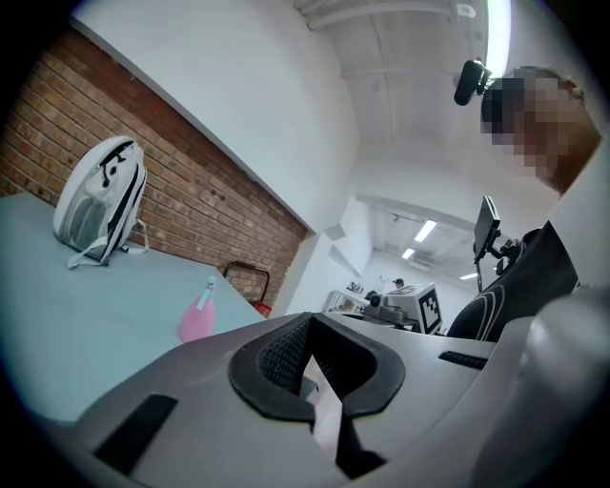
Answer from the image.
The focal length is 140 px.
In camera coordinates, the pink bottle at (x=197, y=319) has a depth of 26.8 cm.
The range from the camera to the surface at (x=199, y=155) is 62.8 cm.
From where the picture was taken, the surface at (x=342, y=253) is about 267.8 cm away.
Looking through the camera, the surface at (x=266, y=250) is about 131.3 cm away.
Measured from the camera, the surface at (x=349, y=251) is 304.8 cm away.
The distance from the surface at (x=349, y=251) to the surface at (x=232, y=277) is 249.6 cm.
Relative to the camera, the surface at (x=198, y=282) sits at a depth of 59.8 cm.
